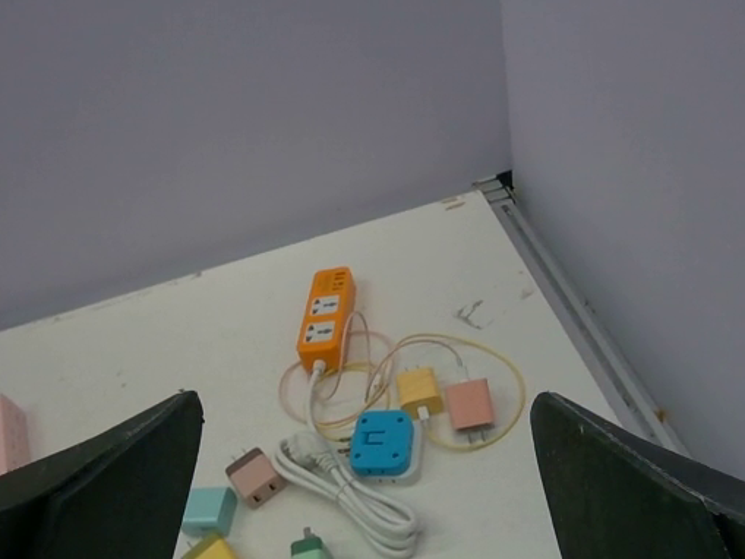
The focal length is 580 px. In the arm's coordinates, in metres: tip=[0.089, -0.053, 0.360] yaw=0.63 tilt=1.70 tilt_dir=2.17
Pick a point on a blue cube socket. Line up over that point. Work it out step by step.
Blue cube socket: pixel (384, 444)
Going straight down, the gripper lands: below the image
Gap right in the image ≈ -0.065 m
Gap up in the image ≈ 0.230 m
Image right, in the arm's axes = (cos(yaw), sin(yaw)) = (cos(0.63), sin(0.63)) = (0.808, 0.589)
Image up, in the arm's axes = (-sin(yaw), cos(yaw)) = (-0.589, 0.808)
Move = gap right * image right + gap up * image up = -0.065 * (0.808, 0.589) + 0.230 * (-0.589, 0.808) = (-0.188, 0.148) m
Target = tip + move = (0.089, -0.053) + (-0.188, 0.148) = (-0.099, 0.095) m
Distance to move = sqrt((-0.188)^2 + 0.148^2) = 0.239 m
Lined up already (within 0.02 m)? 0.239 >= 0.02, so no
